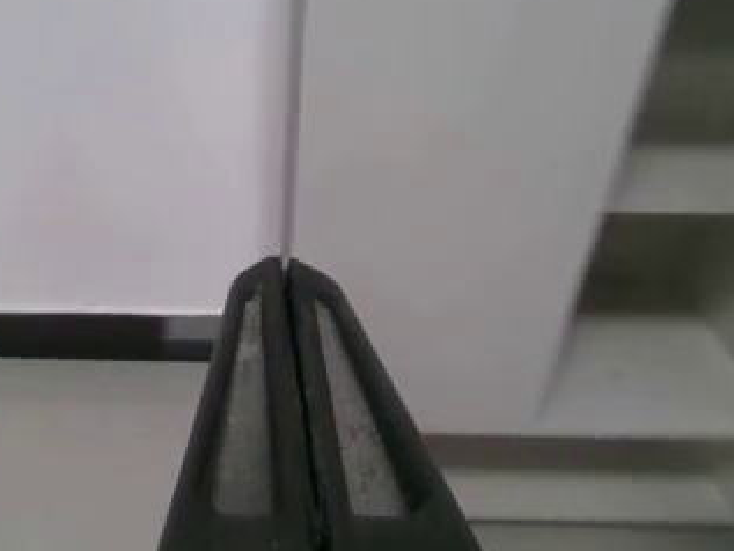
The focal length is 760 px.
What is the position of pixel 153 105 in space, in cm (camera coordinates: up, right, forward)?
(15.4, -19.2, 66.3)

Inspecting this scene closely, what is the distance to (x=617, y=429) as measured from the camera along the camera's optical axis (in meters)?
0.658

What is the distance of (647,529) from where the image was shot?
0.739 m

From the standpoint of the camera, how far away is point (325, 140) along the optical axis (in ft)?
1.547

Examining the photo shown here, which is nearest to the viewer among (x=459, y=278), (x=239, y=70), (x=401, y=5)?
(x=401, y=5)

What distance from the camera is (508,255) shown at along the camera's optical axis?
0.541 metres

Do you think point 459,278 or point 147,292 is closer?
point 459,278

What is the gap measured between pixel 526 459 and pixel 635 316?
170 mm

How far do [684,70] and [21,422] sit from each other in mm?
690

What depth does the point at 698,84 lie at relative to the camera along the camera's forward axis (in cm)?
73.1

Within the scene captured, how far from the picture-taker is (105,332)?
764 mm

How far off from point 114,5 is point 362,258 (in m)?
0.314

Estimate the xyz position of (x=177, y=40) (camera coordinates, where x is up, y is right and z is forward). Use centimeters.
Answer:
(20.2, -16.4, 63.9)

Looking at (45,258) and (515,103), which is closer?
(515,103)

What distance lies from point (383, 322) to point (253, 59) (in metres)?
0.267

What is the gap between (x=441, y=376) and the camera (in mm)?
592

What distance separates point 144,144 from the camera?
68.0 centimetres

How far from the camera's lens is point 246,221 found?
73.2 cm

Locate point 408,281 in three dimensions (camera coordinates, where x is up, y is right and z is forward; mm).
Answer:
(-4, 26, 540)

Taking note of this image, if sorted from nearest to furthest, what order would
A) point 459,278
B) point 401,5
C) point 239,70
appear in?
point 401,5, point 459,278, point 239,70

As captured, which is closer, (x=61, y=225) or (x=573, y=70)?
(x=573, y=70)

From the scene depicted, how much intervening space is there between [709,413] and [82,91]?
603mm
